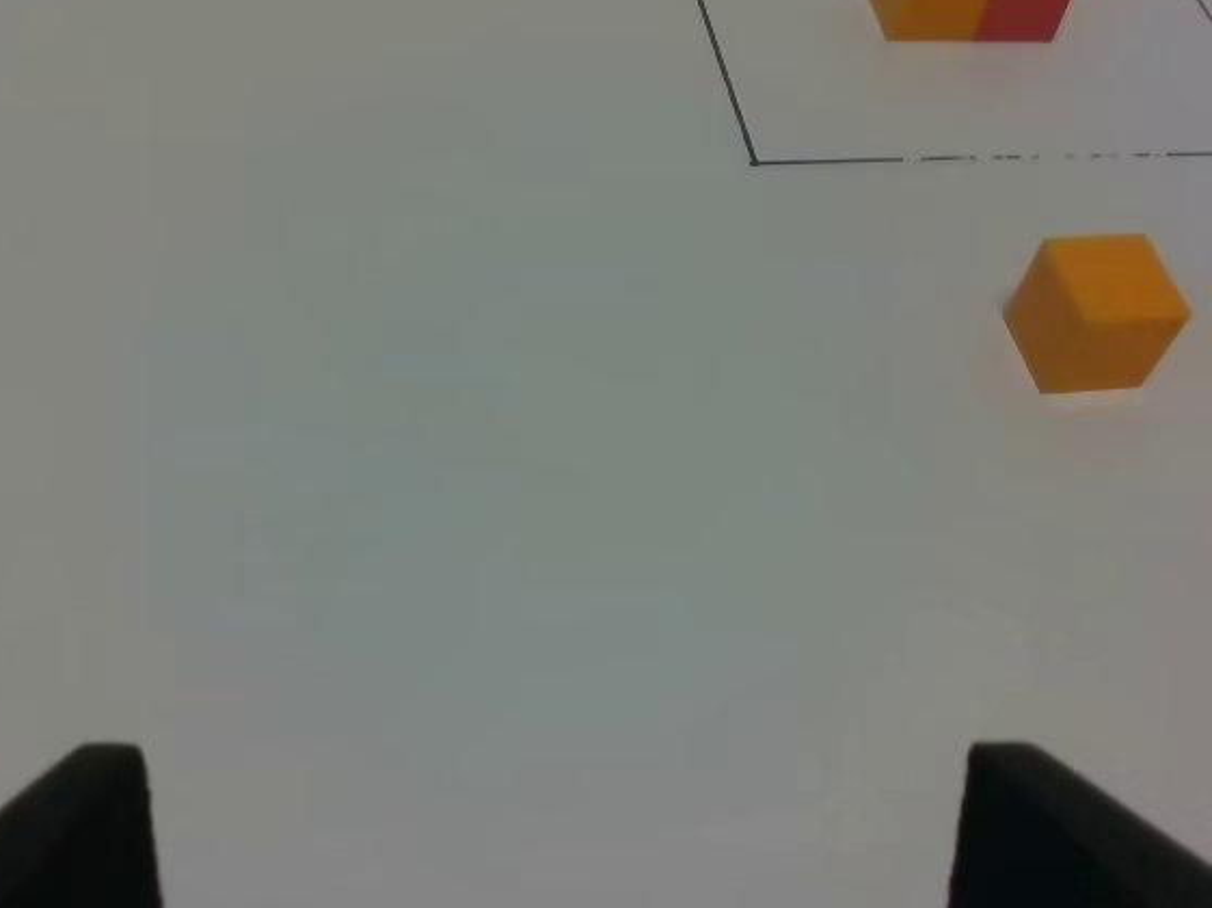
* **the orange cube at (1094,316)/the red cube at (1007,16) farther from lens:** the red cube
* **the orange cube at (1094,316) measured width:** 5.1 cm
